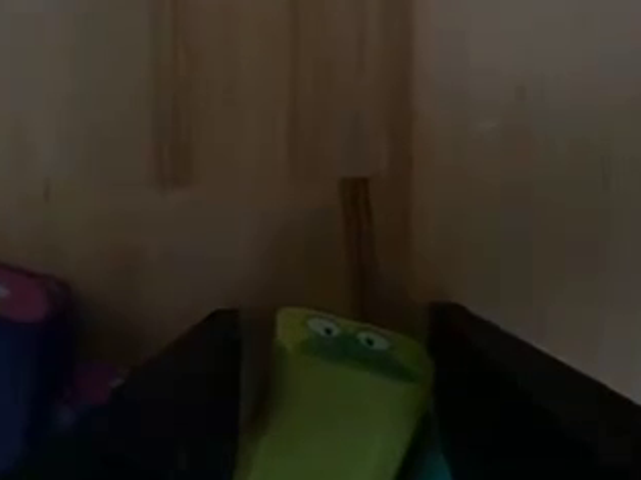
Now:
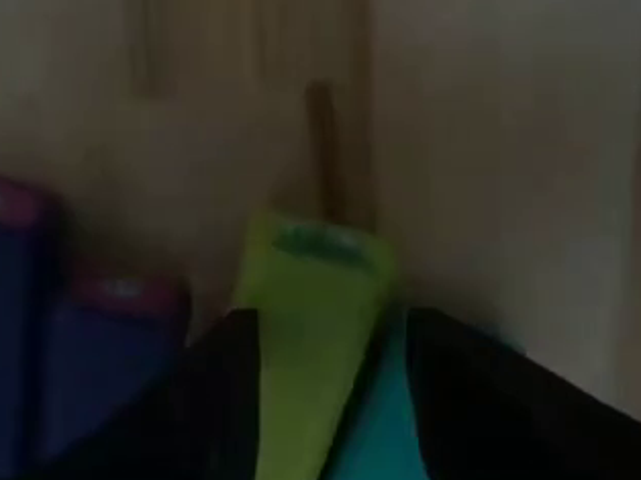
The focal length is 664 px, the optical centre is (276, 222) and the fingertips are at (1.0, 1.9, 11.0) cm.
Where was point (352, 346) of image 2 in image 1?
[390, 442]
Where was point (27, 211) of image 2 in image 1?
[36, 306]
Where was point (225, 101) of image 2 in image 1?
[253, 193]
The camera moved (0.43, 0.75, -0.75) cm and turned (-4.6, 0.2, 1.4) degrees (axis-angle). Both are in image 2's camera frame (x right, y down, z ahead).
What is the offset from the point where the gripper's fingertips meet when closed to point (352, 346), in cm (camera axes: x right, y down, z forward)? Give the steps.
Same point in image 1: (390, 442)
Lens distortion: small
Corrected for the turn = (390, 442) rotated by (4.6, -0.2, -1.4) degrees = (390, 381)
Parallax in x = 390 - 352 = 38 px
Pixels from centre = 390 - 276 = 114 px
Depth = (focal length · move right - pixels from centre · move ahead) / parallax = (664 · 0.43 - 114 · (-0.75)) / 38 = (285.52 - (-85.5)) / 38 = 371.02 / 38 = 9.8 cm
Right of the camera = (x - centre x) · depth / focal length = (352 - 276) · 9.8 / 664 = 1.1 cm
Down from the camera = (y - centre y) · depth / focal length = (346 - 222) · 9.8 / 664 = 1.8 cm
From the fingertips = (right, down, depth) - fingertips = (1.1, 1.8, 9.8) - (1.0, 1.9, 11.0) = (0.1, -0.1, -1.2) cm
Is that point where the fingertips would close? yes
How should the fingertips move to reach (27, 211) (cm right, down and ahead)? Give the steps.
Same point in image 1: (36, 306)
Lens distortion: small
Corrected for the turn = (36, 306) rotated by (4.6, -0.2, -1.4) degrees = (37, 258)
Parallax in y = 258 - 211 = 47 px
Pixels from centre = 258 - 222 = 36 px
Depth = (focal length · move down - pixels from centre · move ahead) / parallax = (664 · 0.75 - 36 · (-0.75)) / 47 = (498 - (-27)) / 47 = 525 / 47 = 11.2 cm
Right of the camera = (x - centre x) · depth / focal length = (27 - 276) · 11.2 / 664 = -4.2 cm
Down from the camera = (y - centre y) · depth / focal length = (211 - 222) · 11.2 / 664 = -0.2 cm
From the fingertips = (right, down, depth) - fingertips = (-4.2, -0.2, 11.2) - (1.0, 1.9, 11.0) = (-5.2, -2.1, 0.2) cm
Is that point where the fingertips would close? no
